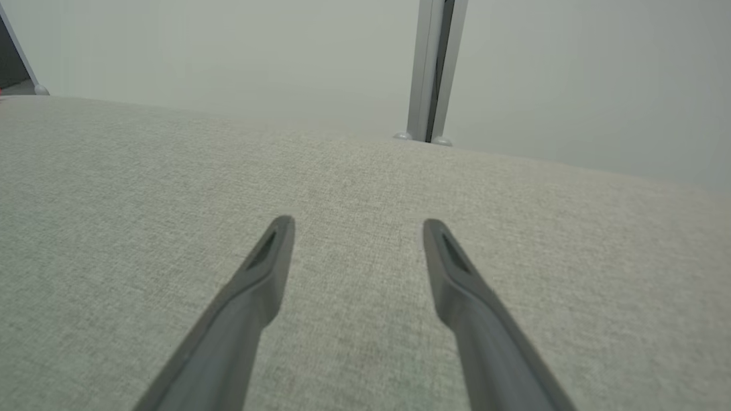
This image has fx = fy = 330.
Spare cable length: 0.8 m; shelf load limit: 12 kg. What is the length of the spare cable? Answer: 0.8 m
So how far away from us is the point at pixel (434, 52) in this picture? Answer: 0.511 m
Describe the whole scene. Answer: Two grey gripper fingers reach in from the bottom of the view over a pale, speckled surface with nothing lying on it. Behind the surface are plain light panels, with a pair of grey metal uprights separated by a dark gap. A small dark area shows at the far left edge.
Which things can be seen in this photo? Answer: Two grey gripper fingers, a pale speckled surface, light panels and grey metal uprights are in view.
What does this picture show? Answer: It shows a gripper's two grey fingers over a bare, pale speckled surface, with light panels and metal uprights behind.
